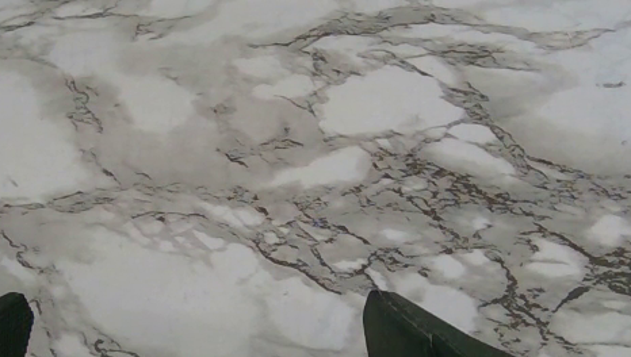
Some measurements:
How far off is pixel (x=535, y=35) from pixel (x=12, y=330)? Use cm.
25.0
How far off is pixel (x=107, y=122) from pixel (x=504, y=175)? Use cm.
16.9
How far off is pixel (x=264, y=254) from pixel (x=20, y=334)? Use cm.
10.3
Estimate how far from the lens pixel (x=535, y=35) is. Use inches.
11.2
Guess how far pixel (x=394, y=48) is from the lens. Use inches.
11.2
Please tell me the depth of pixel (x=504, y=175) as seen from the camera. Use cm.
23.9
